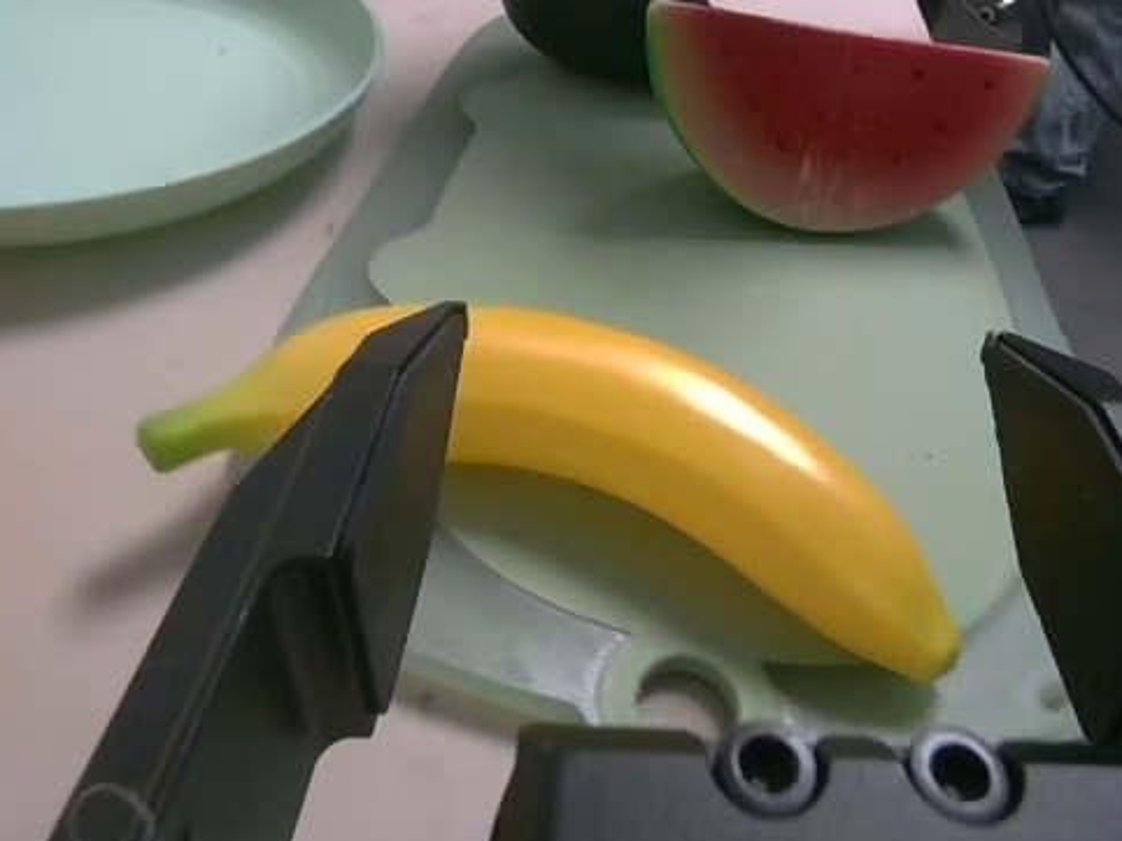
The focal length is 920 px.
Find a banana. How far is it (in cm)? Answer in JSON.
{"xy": [594, 404], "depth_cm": 17.9}
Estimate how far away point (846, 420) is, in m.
0.232
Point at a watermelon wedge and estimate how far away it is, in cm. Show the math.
Pixel: (827, 129)
Endpoints: (662, 103), (998, 155)
Apparent span = √((998 - 662)² + (155 - 103)²) = 340 px
Actual span ≈ 11.3 cm
Distance from the camera = focal length × actual span / apparent span = 920 × 11.3 / 340 = 30.6 cm
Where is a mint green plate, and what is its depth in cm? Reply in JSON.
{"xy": [115, 75], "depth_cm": 29.7}
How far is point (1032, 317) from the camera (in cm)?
27.5
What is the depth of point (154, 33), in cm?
31.9
